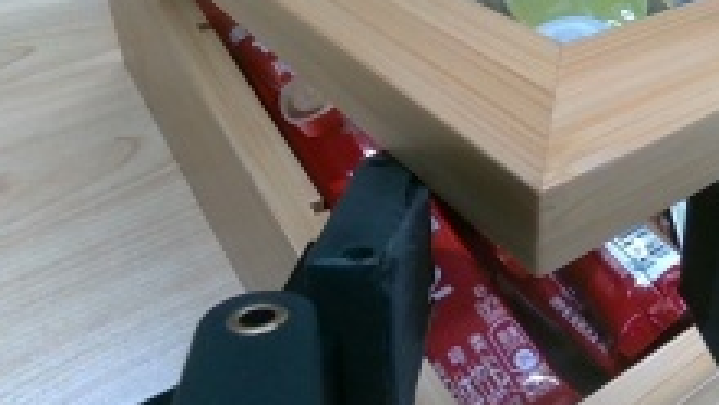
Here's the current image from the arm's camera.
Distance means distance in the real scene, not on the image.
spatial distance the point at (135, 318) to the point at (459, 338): 11.7 cm.
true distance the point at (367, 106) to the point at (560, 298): 9.4 cm.
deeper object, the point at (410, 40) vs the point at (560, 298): The point at (560, 298).
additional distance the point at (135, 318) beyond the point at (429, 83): 14.4 cm.
